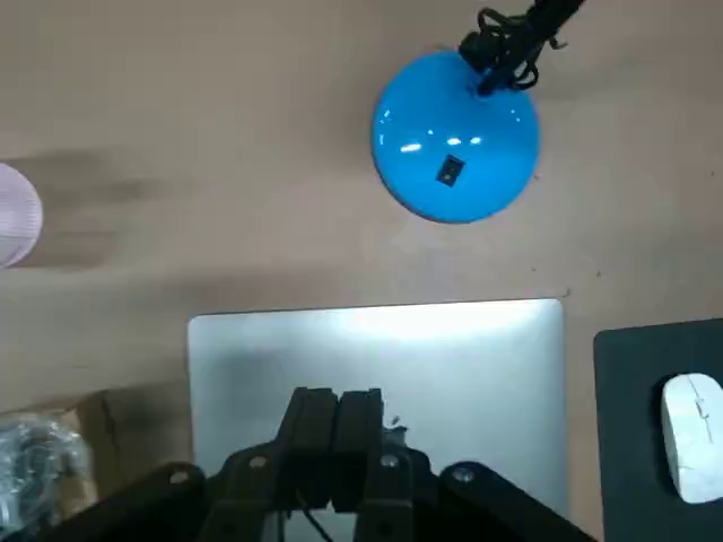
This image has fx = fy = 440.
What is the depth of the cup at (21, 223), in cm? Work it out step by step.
True span ≈ 6.3 cm
Edge pixels: (21, 173), (21, 260)
Span in pixels = 260 − 173 = 87 px
Depth = focal length × true span ÷ span in pixels = 440 × 6.3 ÷ 87 = 31.9 cm
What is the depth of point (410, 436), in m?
0.355
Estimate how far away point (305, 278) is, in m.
0.349
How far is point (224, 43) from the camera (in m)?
0.339
